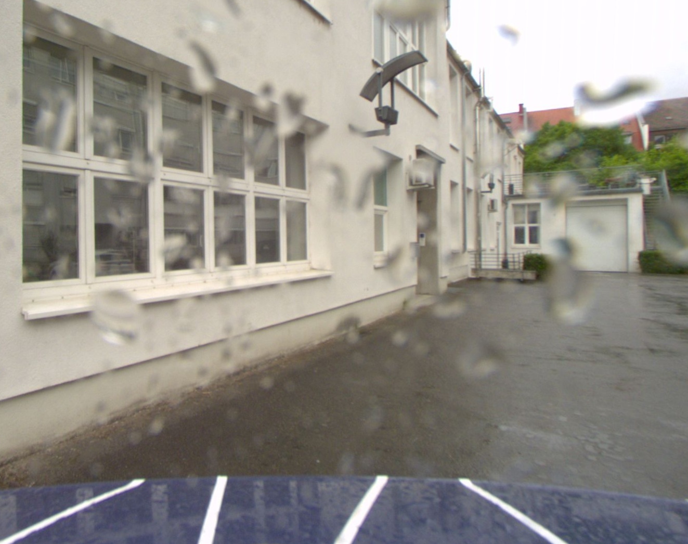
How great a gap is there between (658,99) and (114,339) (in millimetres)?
80006

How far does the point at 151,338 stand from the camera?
3781mm

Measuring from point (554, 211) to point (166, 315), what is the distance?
89.1 ft

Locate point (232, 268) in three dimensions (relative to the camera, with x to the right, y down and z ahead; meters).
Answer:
(-2.19, -0.05, 8.87)

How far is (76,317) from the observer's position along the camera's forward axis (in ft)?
11.0

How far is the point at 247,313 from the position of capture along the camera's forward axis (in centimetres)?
509

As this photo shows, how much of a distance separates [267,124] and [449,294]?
9.87 metres

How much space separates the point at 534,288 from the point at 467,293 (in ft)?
11.7

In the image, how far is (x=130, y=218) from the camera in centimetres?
897

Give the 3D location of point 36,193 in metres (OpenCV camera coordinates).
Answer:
(-2.28, -0.57, 3.05)

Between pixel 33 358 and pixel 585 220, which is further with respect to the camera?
pixel 585 220

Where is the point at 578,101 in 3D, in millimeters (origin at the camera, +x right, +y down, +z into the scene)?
(28833, -22465, 70459)

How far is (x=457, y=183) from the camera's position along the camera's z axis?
17879mm

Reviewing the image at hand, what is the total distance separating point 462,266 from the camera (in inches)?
735

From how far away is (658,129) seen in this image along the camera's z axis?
6441cm

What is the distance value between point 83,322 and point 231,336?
68.3 inches

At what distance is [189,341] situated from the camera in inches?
168

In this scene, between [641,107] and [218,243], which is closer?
[218,243]

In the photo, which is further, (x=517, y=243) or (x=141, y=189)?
(x=517, y=243)

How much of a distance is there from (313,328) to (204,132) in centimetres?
314

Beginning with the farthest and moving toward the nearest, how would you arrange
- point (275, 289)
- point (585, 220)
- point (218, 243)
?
point (585, 220) → point (218, 243) → point (275, 289)

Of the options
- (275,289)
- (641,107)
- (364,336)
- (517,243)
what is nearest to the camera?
(275,289)

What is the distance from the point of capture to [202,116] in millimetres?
4740
